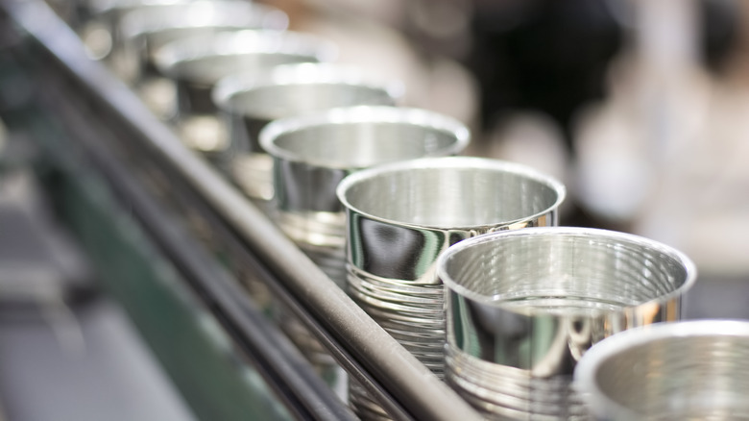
How wide does the hand have to open to take the empty metal can seen at column 284, row 103? Round it.

around 3 inches

The shiny silver can seen at column 427, row 230 — how wide is it in reality? Round it.

around 3 inches

Find the real distance, not the image one, between the shiny silver can seen at column 427, row 230 and the empty metal can seen at column 284, row 103. Round it.

around 8 inches

What's the distance to the empty metal can seen at column 284, row 103 from the camera position? Round it.

around 24 inches

What's the camera's distance to the shiny silver can seen at column 427, row 230? Round it.

around 17 inches

